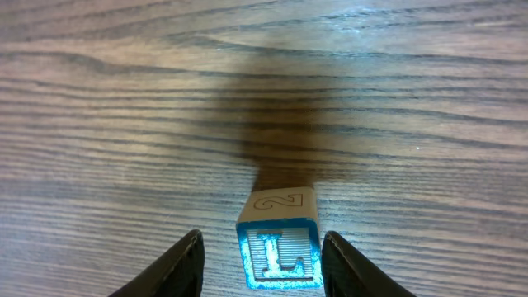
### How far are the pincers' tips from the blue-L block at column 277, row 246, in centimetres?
0.6 centimetres

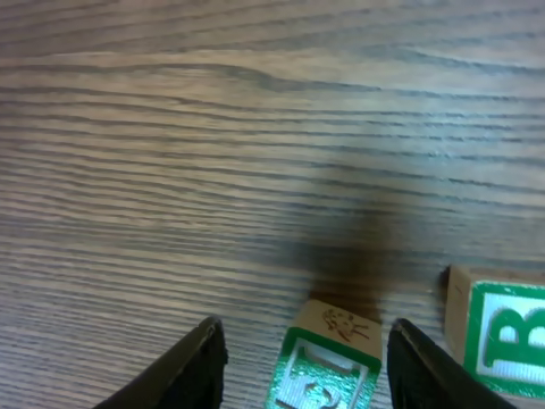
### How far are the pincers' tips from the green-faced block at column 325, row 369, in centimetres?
1.5 centimetres

